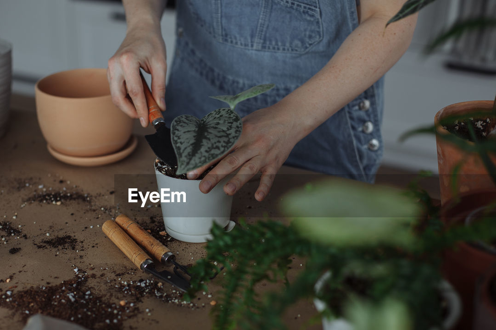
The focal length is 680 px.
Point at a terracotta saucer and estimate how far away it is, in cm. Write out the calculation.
Pixel: (97, 159)
Edge pixels: (52, 156), (134, 150)
Apparent size = √((134 - 52)² + (156 - 150)²) = 82 px
True size ≈ 12.9 cm
Distance from the camera = focal length × true size / apparent size = 680 × 12.9 / 82 = 107.0 cm
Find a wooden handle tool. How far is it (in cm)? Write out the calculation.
Pixel: (145, 239)
Edge pixels: (117, 216), (171, 261)
Apparent size = √((171 - 117)² + (261 - 216)²) = 70 px
True size ≈ 8.9 cm
Distance from the camera = focal length × true size / apparent size = 680 × 8.9 / 70 = 86.5 cm
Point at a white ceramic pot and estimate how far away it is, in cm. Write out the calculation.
Pixel: (345, 329)
Edge pixels: (323, 328), (458, 319)
Apparent size = √((458 - 323)² + (328 - 319)²) = 135 px
True size ≈ 12.4 cm
Distance from the camera = focal length × true size / apparent size = 680 × 12.4 / 135 = 62.5 cm
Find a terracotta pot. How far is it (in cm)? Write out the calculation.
Pixel: (80, 114)
Edge pixels: (42, 79), (120, 149)
Apparent size = √((120 - 42)² + (149 - 79)²) = 105 px
True size ≈ 16.2 cm
Distance from the camera = focal length × true size / apparent size = 680 × 16.2 / 105 = 104.9 cm
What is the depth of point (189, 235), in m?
0.881
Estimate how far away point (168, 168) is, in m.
0.877
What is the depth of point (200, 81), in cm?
125.7
